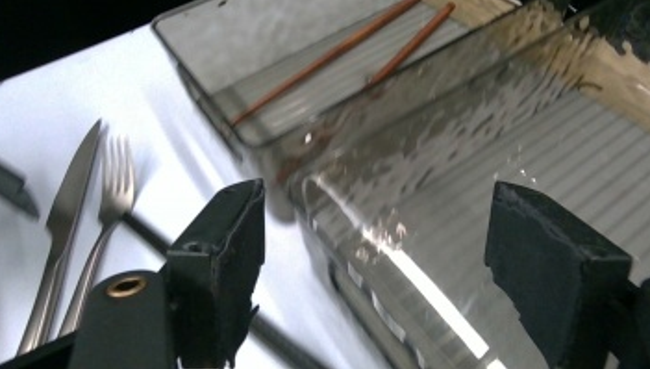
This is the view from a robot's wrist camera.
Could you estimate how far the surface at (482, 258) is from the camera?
Depth: 23 centimeters.

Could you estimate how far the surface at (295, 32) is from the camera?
Depth: 35 centimeters.

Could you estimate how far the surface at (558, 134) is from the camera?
Depth: 27 centimeters.

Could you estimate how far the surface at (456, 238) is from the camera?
Depth: 24 centimeters.

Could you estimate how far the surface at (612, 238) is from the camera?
Depth: 23 centimeters.

